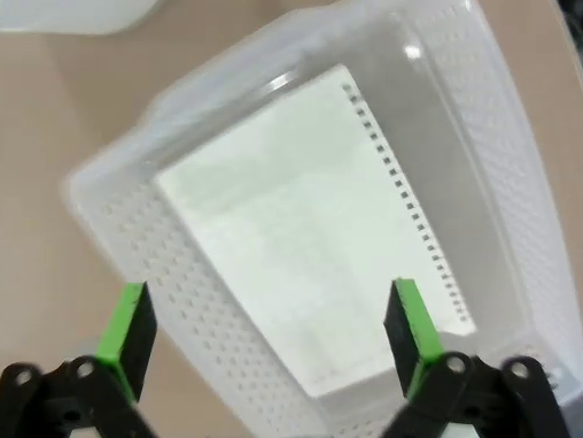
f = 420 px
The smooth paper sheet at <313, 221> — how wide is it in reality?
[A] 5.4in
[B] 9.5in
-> A
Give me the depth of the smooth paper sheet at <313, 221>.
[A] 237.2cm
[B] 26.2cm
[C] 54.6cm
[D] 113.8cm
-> B
